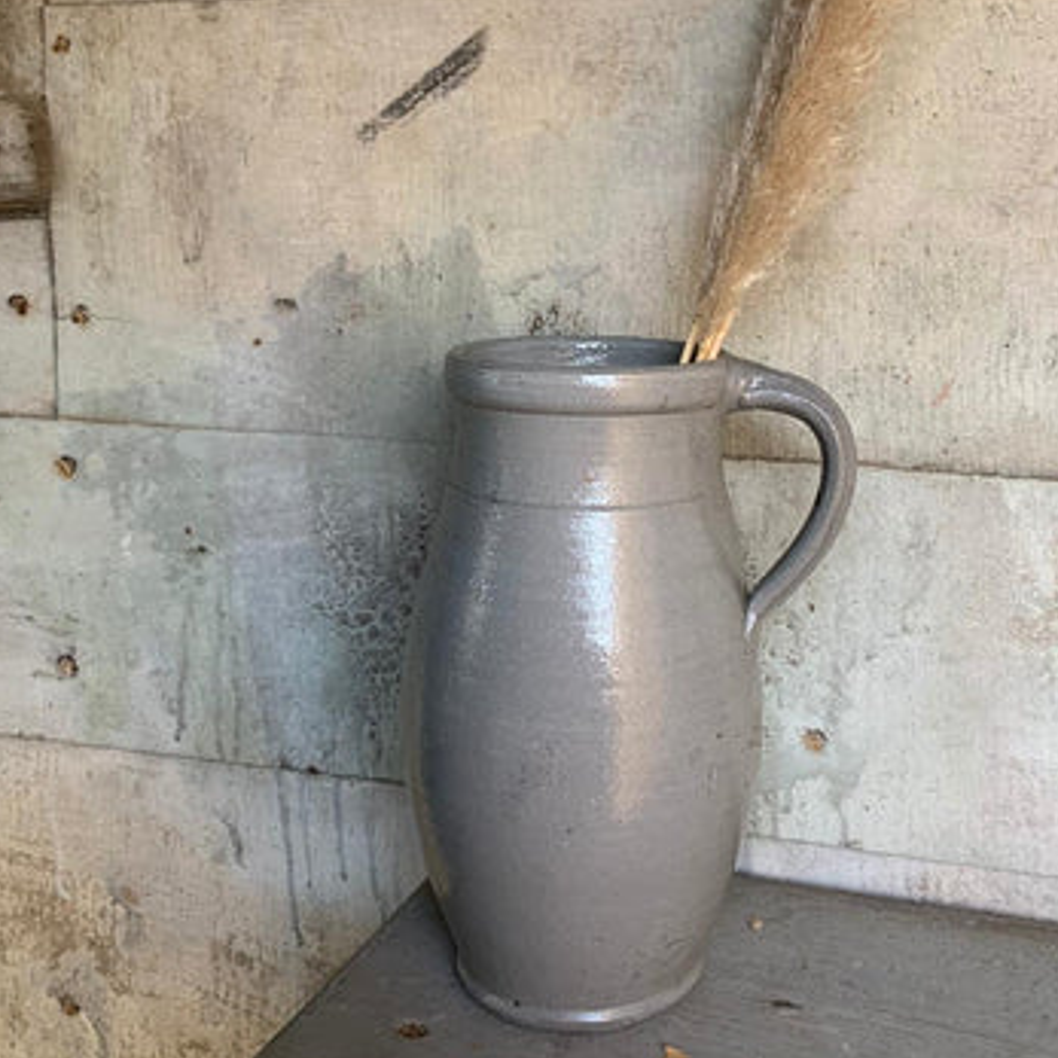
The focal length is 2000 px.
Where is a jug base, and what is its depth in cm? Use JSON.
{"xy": [577, 1019], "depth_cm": 81.4}
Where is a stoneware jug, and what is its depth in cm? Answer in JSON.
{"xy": [596, 663], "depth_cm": 79.0}
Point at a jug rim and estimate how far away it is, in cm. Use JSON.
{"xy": [583, 376], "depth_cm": 80.0}
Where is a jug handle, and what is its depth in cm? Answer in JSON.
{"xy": [827, 486], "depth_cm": 85.8}
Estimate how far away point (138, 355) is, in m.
1.062
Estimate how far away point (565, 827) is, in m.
0.787
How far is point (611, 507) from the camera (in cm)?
80.5
